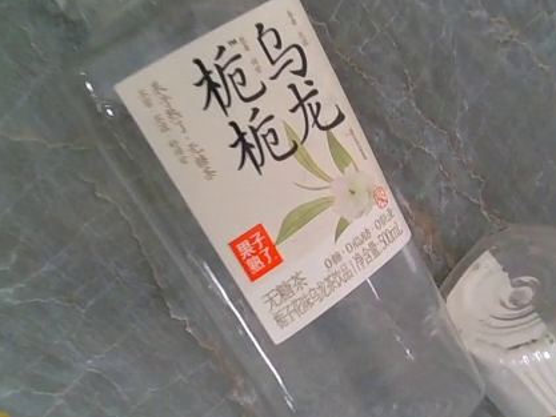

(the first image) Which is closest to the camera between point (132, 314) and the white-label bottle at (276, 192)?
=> the white-label bottle at (276, 192)
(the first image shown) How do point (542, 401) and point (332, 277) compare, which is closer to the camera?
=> point (332, 277)
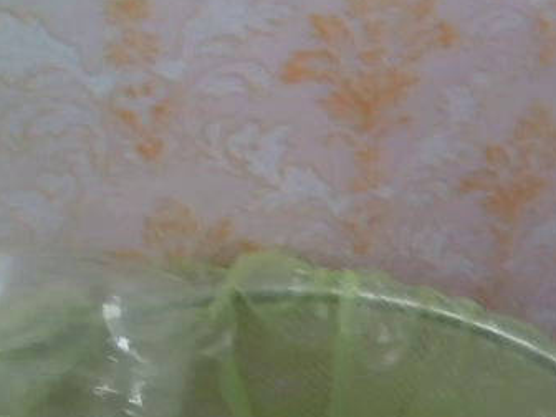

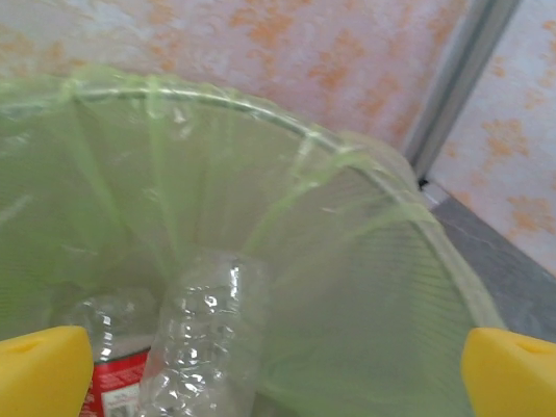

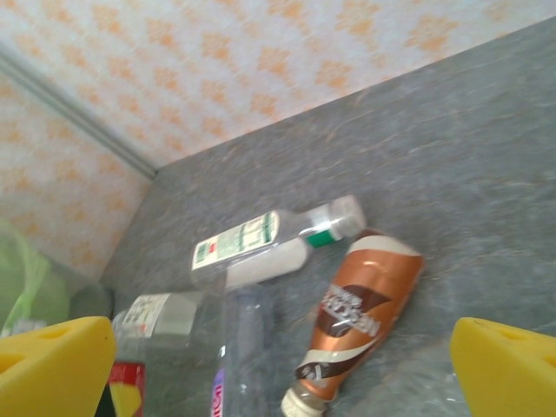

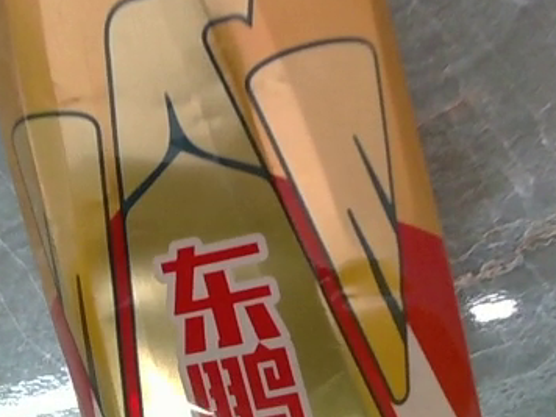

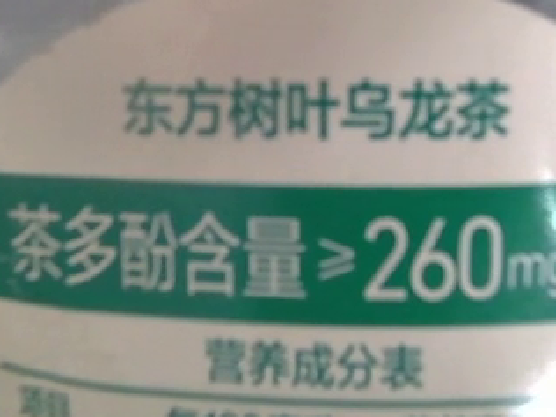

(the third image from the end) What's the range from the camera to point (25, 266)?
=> approximately 475 millimeters
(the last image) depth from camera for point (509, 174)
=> approximately 51 millimeters
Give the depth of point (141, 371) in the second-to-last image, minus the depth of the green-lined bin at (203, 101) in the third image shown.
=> -102 millimeters
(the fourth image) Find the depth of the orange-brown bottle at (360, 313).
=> approximately 254 millimeters
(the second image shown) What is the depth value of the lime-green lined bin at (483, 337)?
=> approximately 193 millimeters
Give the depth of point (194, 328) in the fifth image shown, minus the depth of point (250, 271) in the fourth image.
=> -286 millimeters
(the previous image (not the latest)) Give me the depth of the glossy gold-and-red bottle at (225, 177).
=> approximately 77 millimeters
